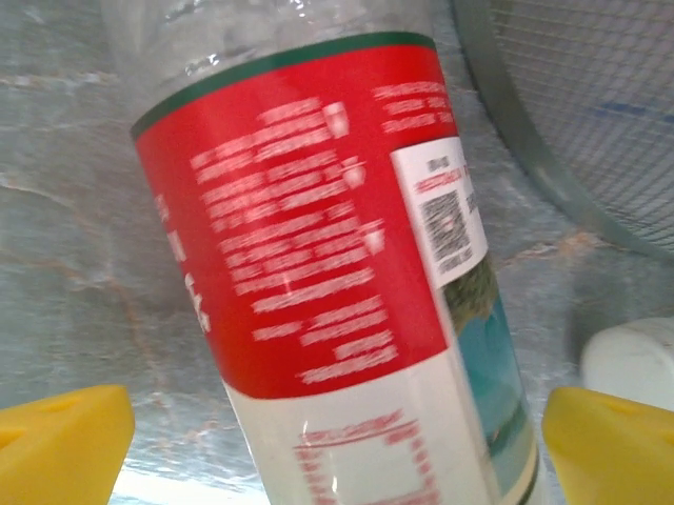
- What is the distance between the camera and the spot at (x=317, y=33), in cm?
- The depth is 6.9 cm.
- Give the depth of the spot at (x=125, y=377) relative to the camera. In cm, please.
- Looks like 11.5 cm.
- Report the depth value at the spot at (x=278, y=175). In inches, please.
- The spot at (x=278, y=175) sits about 2.6 in away.
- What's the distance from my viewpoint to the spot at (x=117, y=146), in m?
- It's roughly 0.111 m from the lens.
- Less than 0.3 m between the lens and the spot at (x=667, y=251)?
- Yes
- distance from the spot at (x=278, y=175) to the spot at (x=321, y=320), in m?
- Close to 0.025 m.
